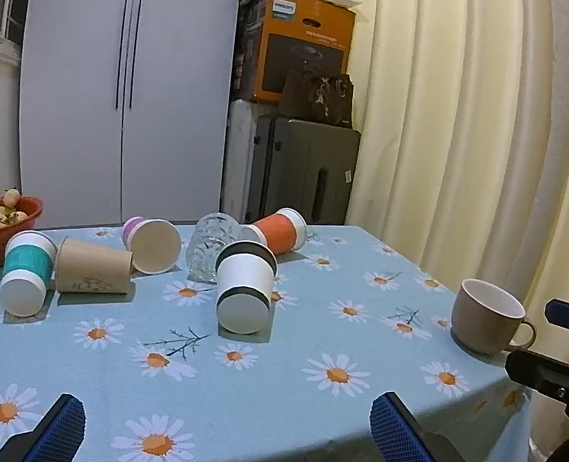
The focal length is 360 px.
further back: point [196, 357] or point [199, 72]: point [199, 72]
range to point [175, 368]: 29.3 cm
point [252, 323] distance from viewpoint: 35.6 cm
